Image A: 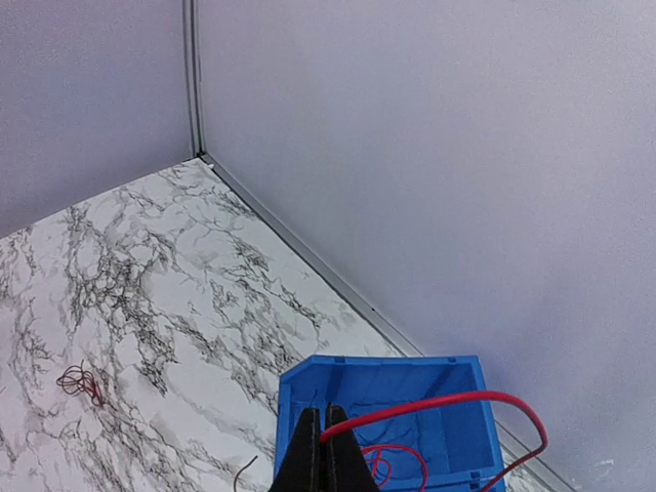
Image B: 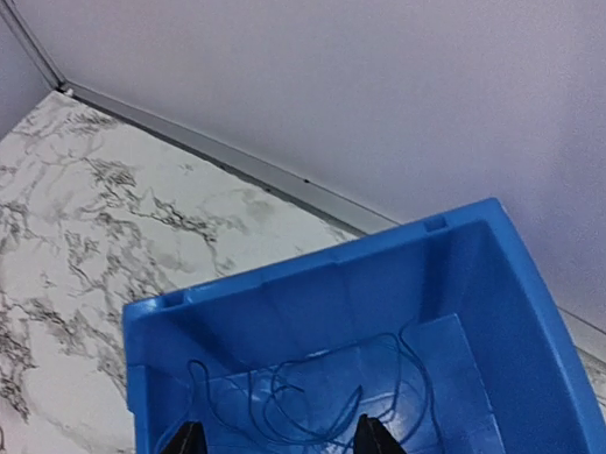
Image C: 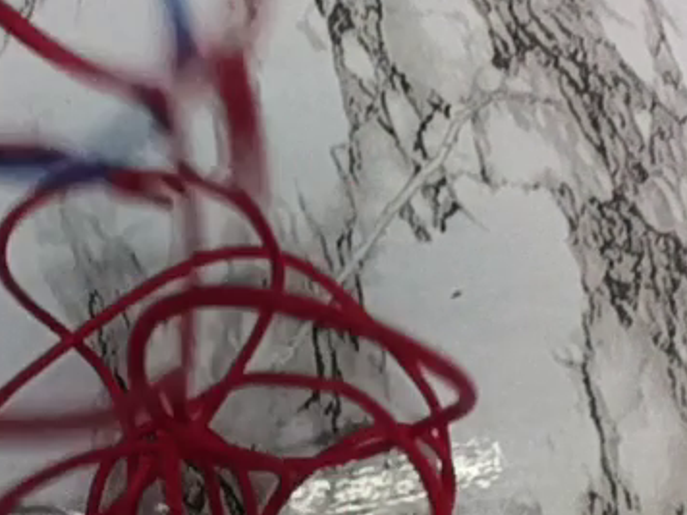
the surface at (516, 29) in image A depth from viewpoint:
9.4 inches.
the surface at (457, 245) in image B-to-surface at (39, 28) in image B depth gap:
13.9 inches.
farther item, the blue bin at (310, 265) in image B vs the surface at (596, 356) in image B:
The surface at (596, 356) in image B.
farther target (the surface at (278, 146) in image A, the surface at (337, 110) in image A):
The surface at (278, 146) in image A.
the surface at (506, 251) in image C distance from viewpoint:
4.6 inches.
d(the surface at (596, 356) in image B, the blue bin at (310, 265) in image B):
8.9 inches.
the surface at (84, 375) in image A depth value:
16.5 inches.
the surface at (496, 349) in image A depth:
15.7 inches.
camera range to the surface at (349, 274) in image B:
7.7 inches.
